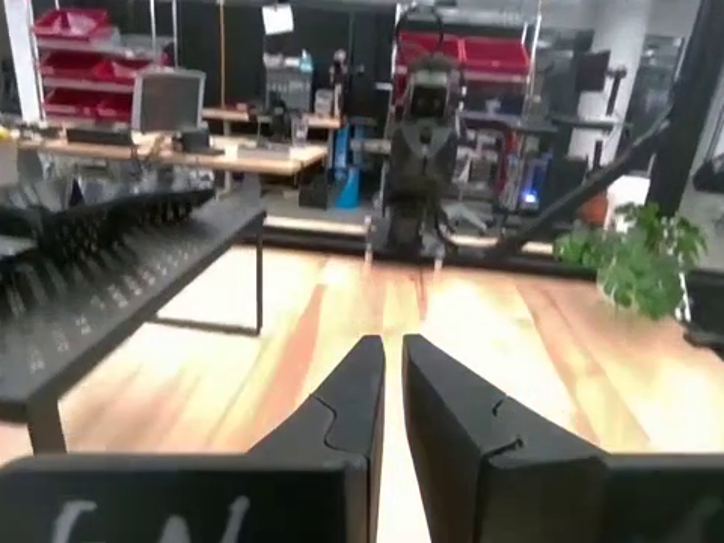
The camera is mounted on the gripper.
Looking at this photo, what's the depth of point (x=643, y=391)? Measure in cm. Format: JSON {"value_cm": 47.4}
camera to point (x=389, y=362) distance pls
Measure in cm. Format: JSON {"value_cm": 48.5}
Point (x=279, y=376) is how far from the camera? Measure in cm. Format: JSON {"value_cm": 44.3}
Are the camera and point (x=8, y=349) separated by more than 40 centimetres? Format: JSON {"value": false}
